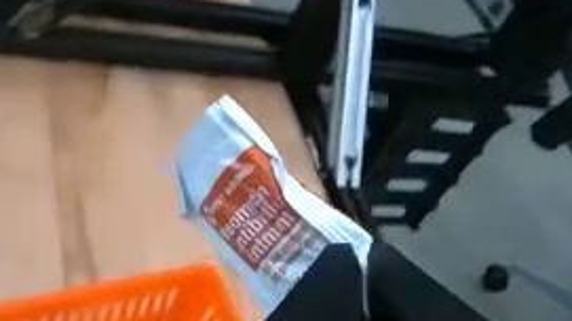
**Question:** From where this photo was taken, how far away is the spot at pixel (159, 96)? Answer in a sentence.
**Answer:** In this image, the depth of the spot at pixel (159, 96) is roughly 49.1 centimeters.

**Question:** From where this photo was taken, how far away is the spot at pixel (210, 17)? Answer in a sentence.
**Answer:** In this image, the depth of the spot at pixel (210, 17) is roughly 54.3 centimeters.

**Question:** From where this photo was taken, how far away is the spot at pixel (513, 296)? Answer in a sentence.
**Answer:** In this image, the depth of the spot at pixel (513, 296) is roughly 174.2 centimeters.

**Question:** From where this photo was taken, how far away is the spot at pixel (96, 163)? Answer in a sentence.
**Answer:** In this image, the depth of the spot at pixel (96, 163) is roughly 42.7 centimeters.

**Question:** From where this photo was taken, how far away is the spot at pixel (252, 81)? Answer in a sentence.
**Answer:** In this image, the depth of the spot at pixel (252, 81) is roughly 54.4 centimeters.

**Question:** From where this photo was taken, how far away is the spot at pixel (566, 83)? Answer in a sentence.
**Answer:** In this image, the depth of the spot at pixel (566, 83) is roughly 58.2 centimeters.

